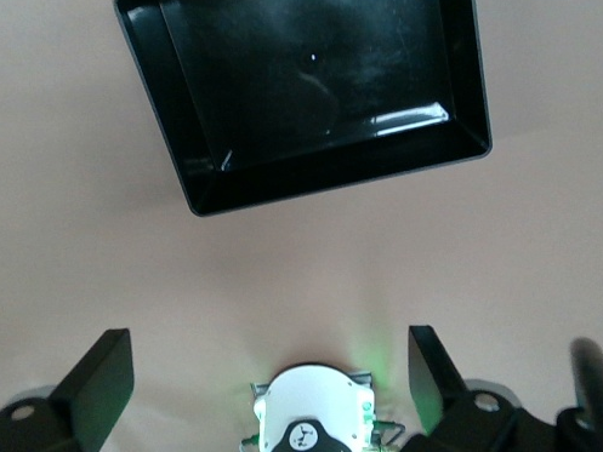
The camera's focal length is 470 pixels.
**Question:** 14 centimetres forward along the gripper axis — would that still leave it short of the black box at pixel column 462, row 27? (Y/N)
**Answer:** Y.

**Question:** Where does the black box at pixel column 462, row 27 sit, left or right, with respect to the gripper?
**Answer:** right

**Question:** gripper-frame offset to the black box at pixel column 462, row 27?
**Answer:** Right 17.3 centimetres, up 15.9 centimetres and forward 31.8 centimetres.

